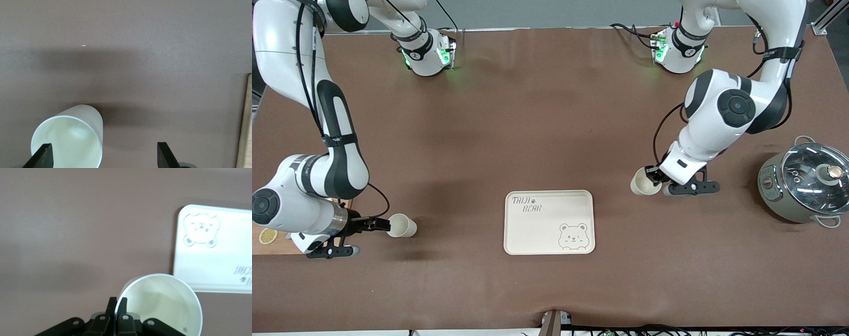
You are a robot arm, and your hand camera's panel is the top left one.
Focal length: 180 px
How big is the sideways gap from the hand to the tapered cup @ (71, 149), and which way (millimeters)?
49mm left, more or less.
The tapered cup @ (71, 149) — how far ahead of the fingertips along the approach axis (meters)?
Approx. 0.07m.
